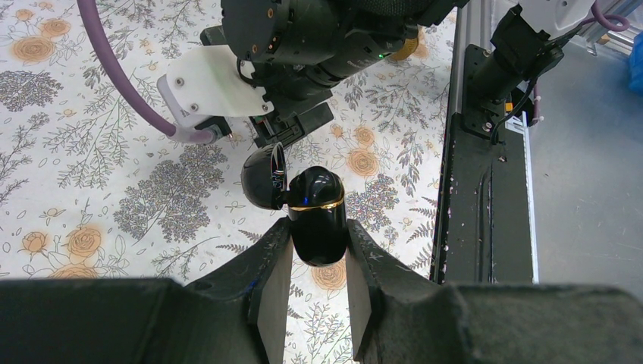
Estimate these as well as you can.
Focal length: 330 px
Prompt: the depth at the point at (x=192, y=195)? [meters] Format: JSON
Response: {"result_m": 0.348}

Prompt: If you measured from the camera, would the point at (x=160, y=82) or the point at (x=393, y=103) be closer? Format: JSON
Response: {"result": "point at (x=160, y=82)"}

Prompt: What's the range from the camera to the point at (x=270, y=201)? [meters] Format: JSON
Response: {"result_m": 0.120}

